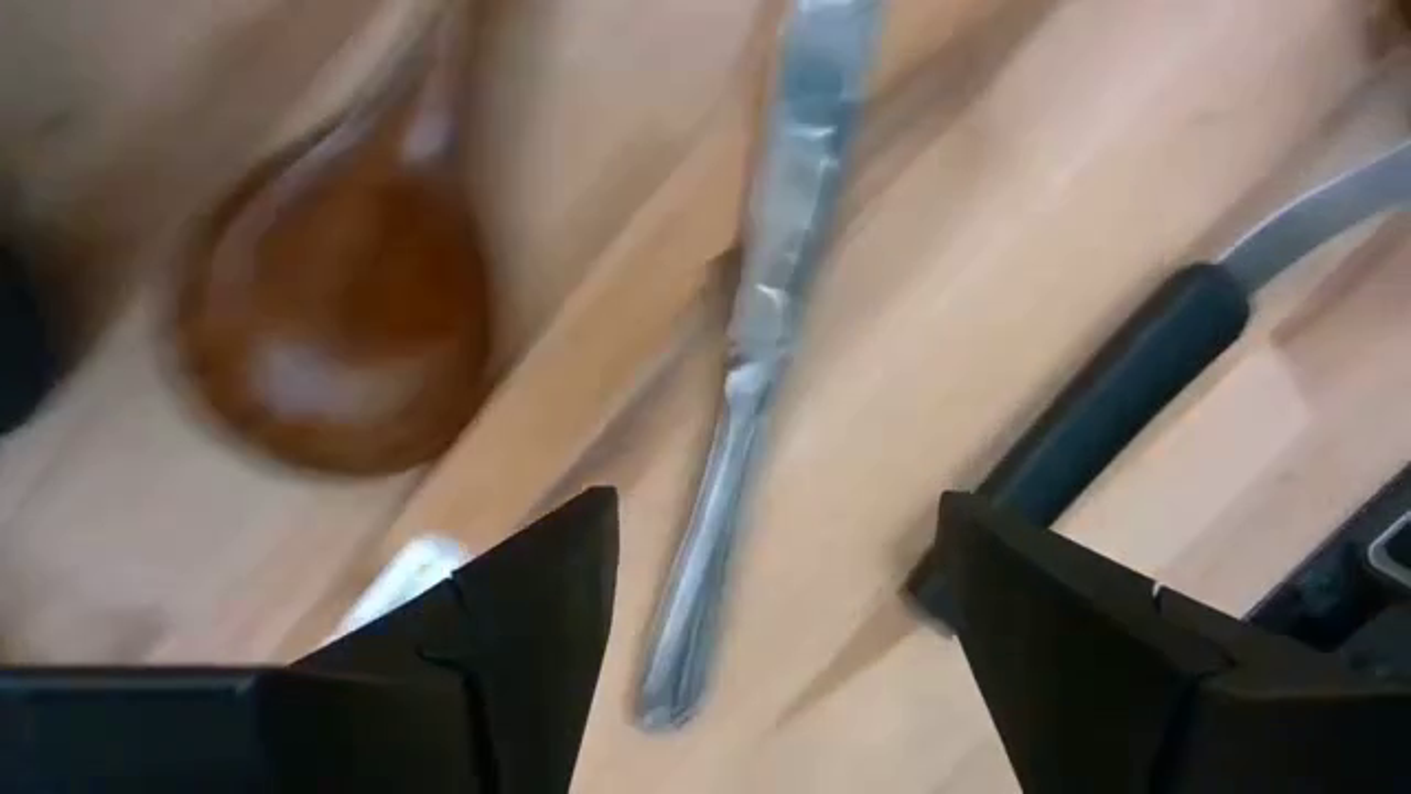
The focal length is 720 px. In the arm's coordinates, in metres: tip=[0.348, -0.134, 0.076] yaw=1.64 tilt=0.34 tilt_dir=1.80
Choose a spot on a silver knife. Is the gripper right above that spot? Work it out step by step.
Silver knife: at (750, 351)
Where the gripper would land: (659, 404)
Error right in the picture: about 0.022 m
Error up in the picture: about 0.012 m
Picture right, in the arm's axes = (cos(yaw), sin(yaw)) = (cos(1.64), sin(1.64)) = (-0.069, 0.998)
Picture up, in the arm's axes = (-sin(yaw), cos(yaw)) = (-0.998, -0.069)
Move = error right * picture right + error up * picture up = 0.022 * (-0.069, 0.998) + 0.012 * (-0.998, -0.069) = (-0.013, 0.021) m
Target = tip + move = (0.348, -0.134) + (-0.013, 0.021) = (0.335, -0.113) m
Distance to move = sqrt((-0.013)^2 + 0.021^2) = 0.025 m
Lined up (within 0.02 m)? 0.025 >= 0.02, so no
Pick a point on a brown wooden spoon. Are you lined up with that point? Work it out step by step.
Brown wooden spoon: at (334, 331)
Where the gripper would land: (659, 404)
Error right in the picture: about -0.068 m
Error up in the picture: about 0.024 m
Picture right, in the arm's axes = (cos(yaw), sin(yaw)) = (cos(1.64), sin(1.64)) = (-0.069, 0.998)
Picture up, in the arm's axes = (-sin(yaw), cos(yaw)) = (-0.998, -0.069)
Move = error right * picture right + error up * picture up = -0.068 * (-0.069, 0.998) + 0.024 * (-0.998, -0.069) = (-0.019, -0.070) m
Target = tip + move = (0.348, -0.134) + (-0.019, -0.070) = (0.329, -0.204) m
Distance to move = sqrt((-0.019)^2 + (-0.070)^2) = 0.073 m
Lined up (within 0.02 m)? 0.073 >= 0.02, so no
